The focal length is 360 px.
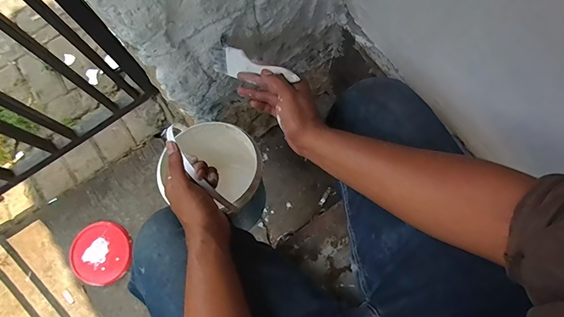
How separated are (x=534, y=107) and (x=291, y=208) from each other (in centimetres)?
73.9

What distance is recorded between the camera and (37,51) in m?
0.742

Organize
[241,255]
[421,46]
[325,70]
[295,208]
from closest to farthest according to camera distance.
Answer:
[241,255] < [421,46] < [325,70] < [295,208]

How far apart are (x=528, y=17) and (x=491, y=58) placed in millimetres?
93

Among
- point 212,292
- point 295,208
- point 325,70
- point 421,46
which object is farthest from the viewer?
point 295,208

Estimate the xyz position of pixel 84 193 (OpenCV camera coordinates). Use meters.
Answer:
(-0.620, 0.109, 1.144)

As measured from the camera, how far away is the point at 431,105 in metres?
0.736

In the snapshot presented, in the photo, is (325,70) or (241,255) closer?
(241,255)

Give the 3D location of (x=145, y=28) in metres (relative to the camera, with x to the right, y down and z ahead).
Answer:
(-0.192, -0.183, 0.513)

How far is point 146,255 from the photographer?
19.64 inches

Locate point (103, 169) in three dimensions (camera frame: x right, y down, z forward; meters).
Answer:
(-0.568, 0.034, 1.158)

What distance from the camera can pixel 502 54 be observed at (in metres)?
0.501

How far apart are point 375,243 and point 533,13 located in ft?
1.093

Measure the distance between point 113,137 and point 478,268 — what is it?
1111mm

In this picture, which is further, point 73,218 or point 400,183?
point 73,218

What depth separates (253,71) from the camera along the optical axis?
22.29 inches

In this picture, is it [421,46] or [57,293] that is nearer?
[421,46]

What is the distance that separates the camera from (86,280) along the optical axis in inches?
42.22

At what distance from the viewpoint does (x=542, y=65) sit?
1.482 feet

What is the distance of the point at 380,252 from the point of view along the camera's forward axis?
0.472 m

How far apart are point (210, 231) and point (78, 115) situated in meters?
0.983

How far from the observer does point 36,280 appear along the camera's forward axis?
1088 millimetres

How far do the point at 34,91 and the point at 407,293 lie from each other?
1319 mm
